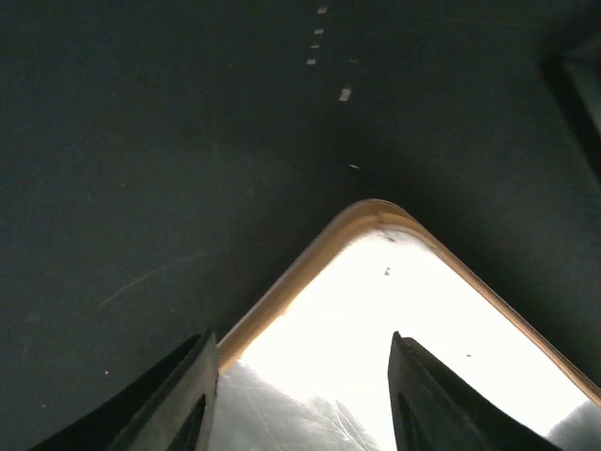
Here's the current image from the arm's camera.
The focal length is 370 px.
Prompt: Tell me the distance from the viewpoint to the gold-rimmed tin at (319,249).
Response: 16.8 cm

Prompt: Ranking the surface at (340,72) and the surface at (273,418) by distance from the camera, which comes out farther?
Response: the surface at (273,418)

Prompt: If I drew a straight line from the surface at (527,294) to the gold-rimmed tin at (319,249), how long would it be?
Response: 9.9 cm

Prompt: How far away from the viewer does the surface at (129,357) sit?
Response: 20.2 cm

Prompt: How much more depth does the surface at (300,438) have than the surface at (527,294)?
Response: 2.7 cm

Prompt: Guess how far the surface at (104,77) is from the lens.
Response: 17.4 cm

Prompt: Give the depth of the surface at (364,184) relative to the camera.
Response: 16.9 cm

